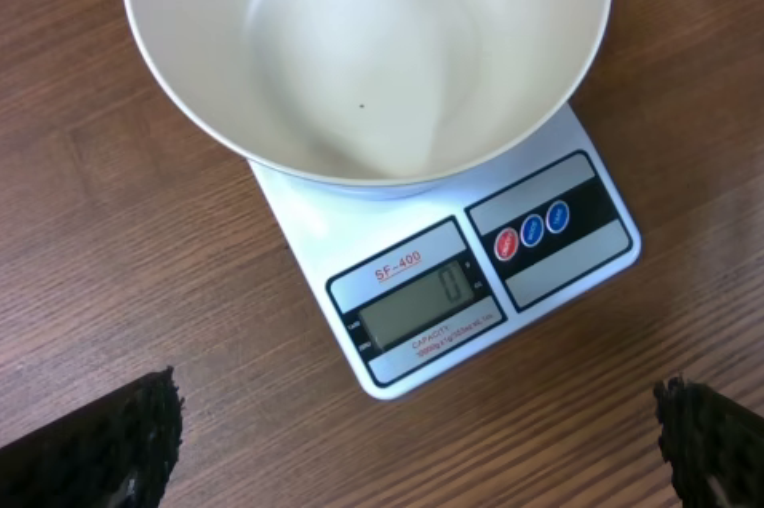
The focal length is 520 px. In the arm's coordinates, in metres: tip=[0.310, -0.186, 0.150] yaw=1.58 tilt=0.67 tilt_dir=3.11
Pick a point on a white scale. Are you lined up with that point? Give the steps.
White scale: pixel (440, 265)
Spot straight below the gripper: (418, 361)
Error right in the image: about 0.009 m
Error up in the image: about 0.044 m
Image right, in the arm's axes = (cos(yaw), sin(yaw)) = (cos(1.58), sin(1.58)) = (-0.009, 1.000)
Image up, in the arm's axes = (-sin(yaw), cos(yaw)) = (-1.000, -0.009)
Move = error right * image right + error up * image up = 0.009 * (-0.009, 1.000) + 0.044 * (-1.000, -0.009) = (-0.044, 0.009) m
New position = tip + move = (0.310, -0.186) + (-0.044, 0.009) = (0.266, -0.177) m
Distance to move = sqrt((-0.044)^2 + 0.009^2) = 0.045 m
Lined up (within 0.02 m)? 0.045 >= 0.02, so no
